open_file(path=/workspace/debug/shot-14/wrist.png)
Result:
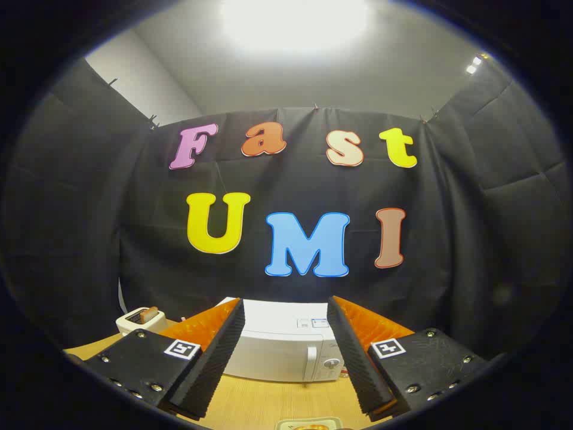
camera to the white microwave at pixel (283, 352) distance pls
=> 0.357 m
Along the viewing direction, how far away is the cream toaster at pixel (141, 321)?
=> 0.413 m
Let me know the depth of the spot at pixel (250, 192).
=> 0.851 m
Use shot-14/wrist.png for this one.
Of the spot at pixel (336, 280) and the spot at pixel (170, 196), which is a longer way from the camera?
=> The spot at pixel (170, 196)
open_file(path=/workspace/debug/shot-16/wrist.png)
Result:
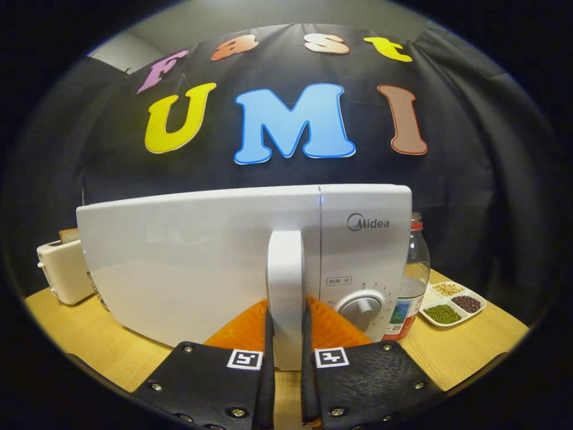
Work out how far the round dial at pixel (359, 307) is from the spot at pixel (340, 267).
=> 0.045 m
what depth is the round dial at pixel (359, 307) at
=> 0.131 m
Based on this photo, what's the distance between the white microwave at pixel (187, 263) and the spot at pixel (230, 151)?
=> 0.480 m
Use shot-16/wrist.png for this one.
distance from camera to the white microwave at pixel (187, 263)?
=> 0.137 m
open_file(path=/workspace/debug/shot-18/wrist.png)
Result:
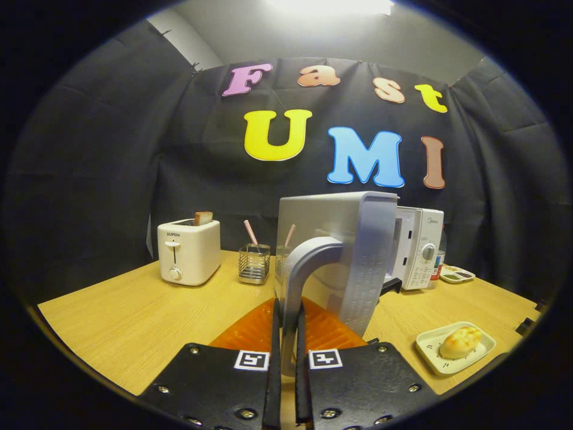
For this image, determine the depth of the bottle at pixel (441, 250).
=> 0.404 m
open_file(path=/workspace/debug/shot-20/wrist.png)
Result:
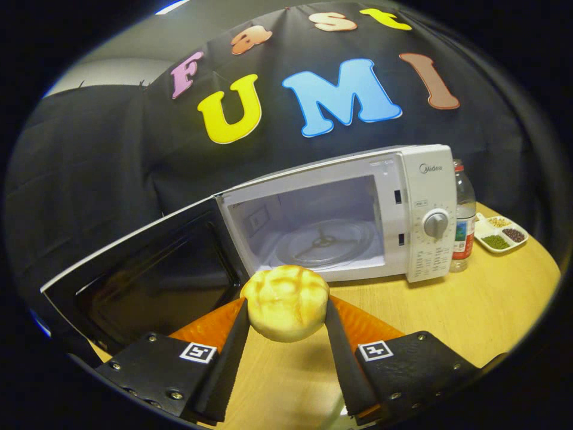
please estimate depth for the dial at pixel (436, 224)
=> 0.208 m
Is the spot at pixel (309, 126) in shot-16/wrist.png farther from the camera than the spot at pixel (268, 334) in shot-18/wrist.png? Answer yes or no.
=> Yes
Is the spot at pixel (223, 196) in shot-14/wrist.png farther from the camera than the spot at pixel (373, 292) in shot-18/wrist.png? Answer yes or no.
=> Yes
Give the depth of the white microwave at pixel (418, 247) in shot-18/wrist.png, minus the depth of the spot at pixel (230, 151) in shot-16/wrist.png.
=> -0.142 m
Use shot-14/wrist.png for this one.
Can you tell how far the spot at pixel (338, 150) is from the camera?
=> 0.871 m
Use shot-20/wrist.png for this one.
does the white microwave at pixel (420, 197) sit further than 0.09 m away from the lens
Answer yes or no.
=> Yes
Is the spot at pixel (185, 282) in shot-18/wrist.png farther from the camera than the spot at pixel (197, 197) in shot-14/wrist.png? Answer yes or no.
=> No
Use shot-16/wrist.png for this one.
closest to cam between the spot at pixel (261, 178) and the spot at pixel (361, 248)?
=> The spot at pixel (361, 248)
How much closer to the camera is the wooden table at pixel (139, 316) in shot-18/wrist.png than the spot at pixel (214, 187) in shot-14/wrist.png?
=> 0.624 m
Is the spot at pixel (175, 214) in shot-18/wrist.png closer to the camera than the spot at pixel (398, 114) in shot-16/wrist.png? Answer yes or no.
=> No
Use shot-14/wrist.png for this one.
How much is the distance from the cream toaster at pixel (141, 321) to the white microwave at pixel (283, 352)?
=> 0.481 m
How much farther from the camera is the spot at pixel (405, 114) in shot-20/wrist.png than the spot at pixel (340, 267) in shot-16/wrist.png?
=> 0.322 m
